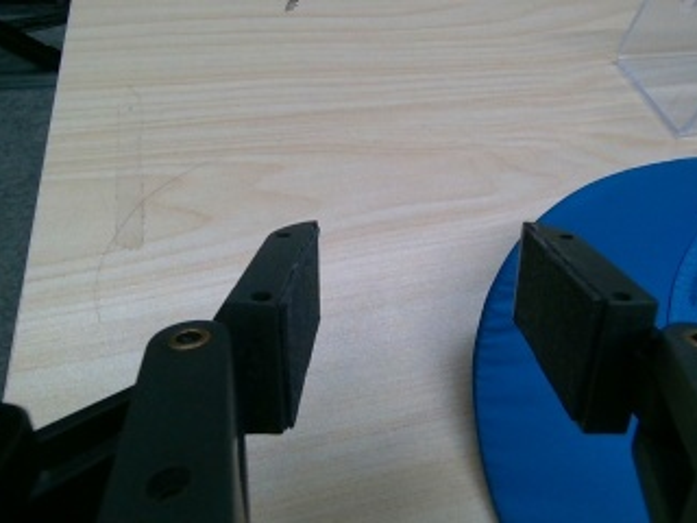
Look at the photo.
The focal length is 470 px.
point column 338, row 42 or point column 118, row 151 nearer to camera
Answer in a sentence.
Point column 118, row 151 is the nearer one.
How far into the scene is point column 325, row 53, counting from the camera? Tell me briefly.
0.243 m, roughly.
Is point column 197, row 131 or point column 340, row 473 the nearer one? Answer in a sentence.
Point column 340, row 473 is the nearer one.
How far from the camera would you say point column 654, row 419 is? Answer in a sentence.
Point column 654, row 419 sits about 0.069 m away.
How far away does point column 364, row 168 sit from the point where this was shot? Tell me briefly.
Close to 0.200 m.
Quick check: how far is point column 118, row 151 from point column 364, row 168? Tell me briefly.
approx 0.100 m
